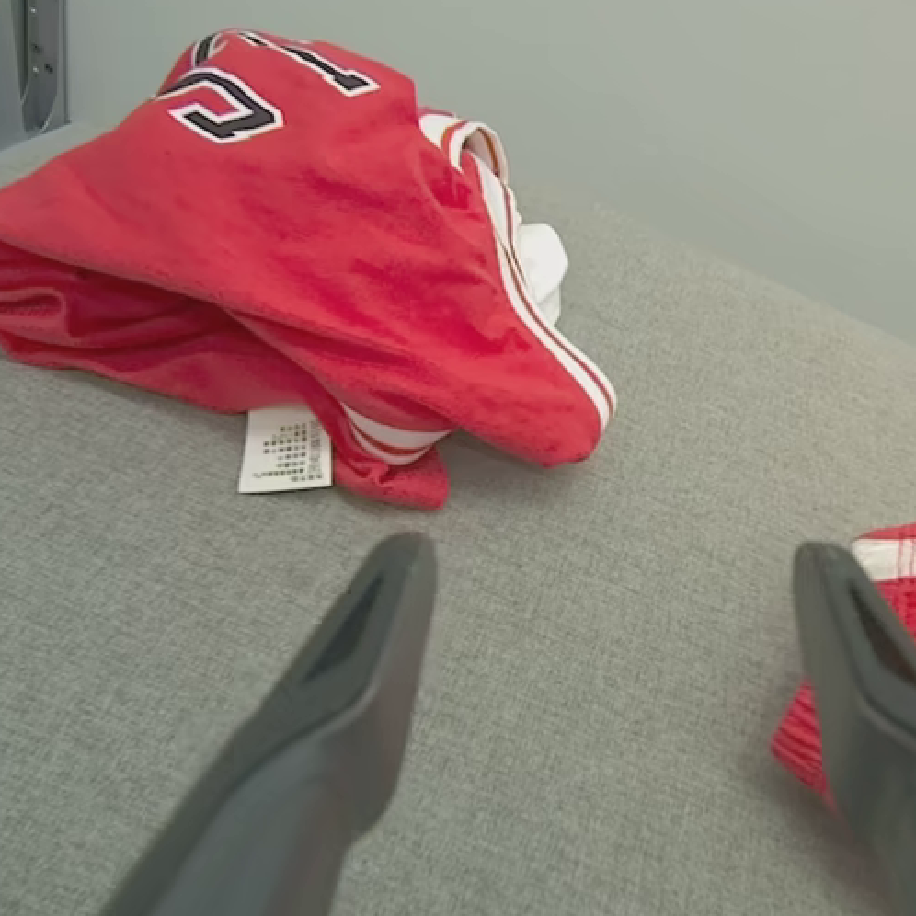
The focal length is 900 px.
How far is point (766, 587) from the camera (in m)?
0.294
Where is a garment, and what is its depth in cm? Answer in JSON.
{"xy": [271, 252], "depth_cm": 23.9}
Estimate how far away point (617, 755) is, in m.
0.236
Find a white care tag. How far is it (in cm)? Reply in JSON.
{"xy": [287, 446], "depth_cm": 26.1}
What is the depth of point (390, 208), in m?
0.250
